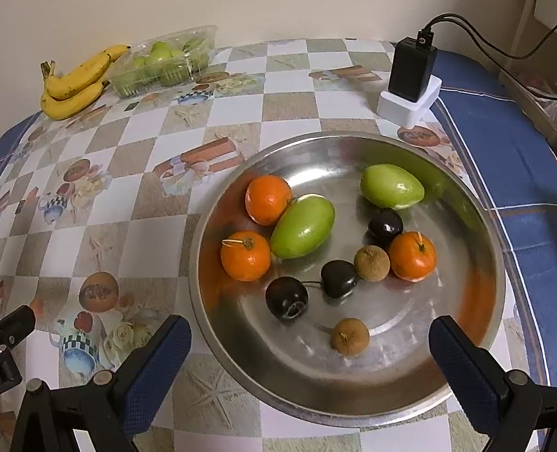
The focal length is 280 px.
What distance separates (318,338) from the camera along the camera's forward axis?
0.18m

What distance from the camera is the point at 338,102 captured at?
12.50 inches

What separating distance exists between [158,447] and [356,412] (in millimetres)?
149

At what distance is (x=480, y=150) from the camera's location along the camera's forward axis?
263 mm

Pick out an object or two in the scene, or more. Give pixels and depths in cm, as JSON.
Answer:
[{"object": "white block", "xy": [404, 108], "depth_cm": 26.9}, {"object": "round steel tray", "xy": [409, 350], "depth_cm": 17.0}]

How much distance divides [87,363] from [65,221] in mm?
175

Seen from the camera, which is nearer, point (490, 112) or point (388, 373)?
point (388, 373)

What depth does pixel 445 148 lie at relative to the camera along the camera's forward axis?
26.6 centimetres

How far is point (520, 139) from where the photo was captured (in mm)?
271

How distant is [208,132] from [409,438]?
1.146ft

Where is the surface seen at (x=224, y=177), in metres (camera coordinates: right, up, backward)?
(-0.053, 0.047, -0.269)

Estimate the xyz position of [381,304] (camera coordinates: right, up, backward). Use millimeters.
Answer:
(75, -58, -191)

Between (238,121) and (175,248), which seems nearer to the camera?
(175,248)

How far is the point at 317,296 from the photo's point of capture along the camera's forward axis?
200 millimetres

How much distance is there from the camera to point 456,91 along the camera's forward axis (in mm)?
329

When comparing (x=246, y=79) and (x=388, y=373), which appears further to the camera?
(x=246, y=79)

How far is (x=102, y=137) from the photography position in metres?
0.34

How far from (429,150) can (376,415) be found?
0.26 m
